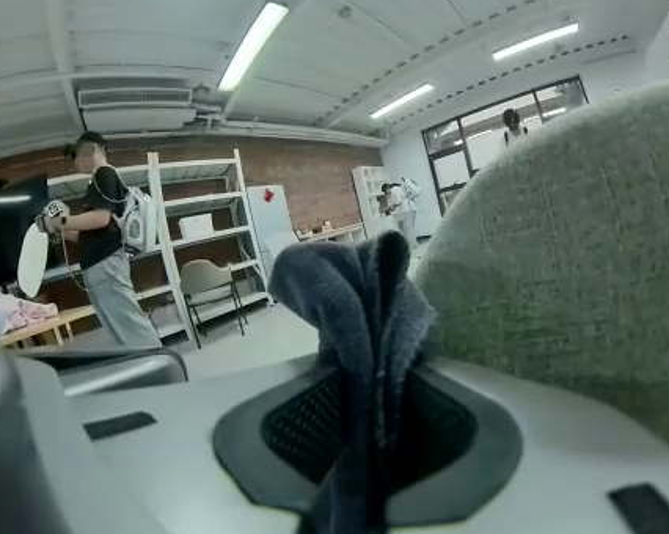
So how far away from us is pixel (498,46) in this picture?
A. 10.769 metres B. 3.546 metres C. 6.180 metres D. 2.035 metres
D
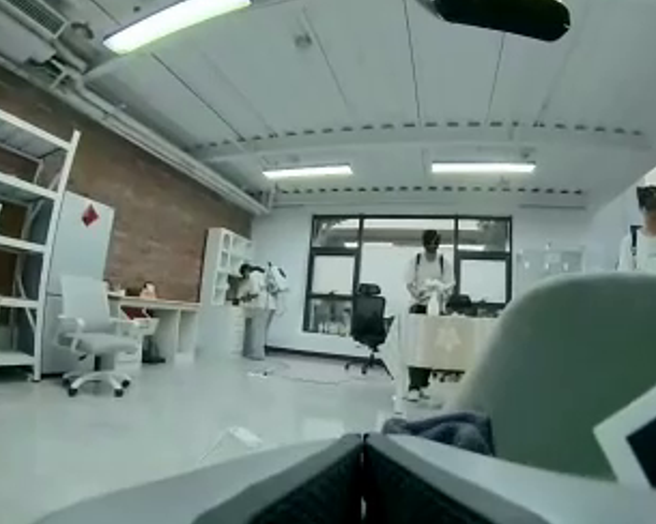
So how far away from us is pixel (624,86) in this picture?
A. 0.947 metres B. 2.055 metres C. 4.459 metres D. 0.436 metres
B
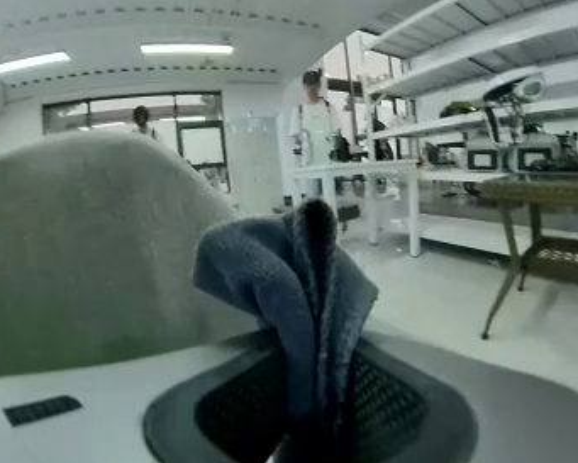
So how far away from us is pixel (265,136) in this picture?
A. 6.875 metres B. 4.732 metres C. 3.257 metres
B
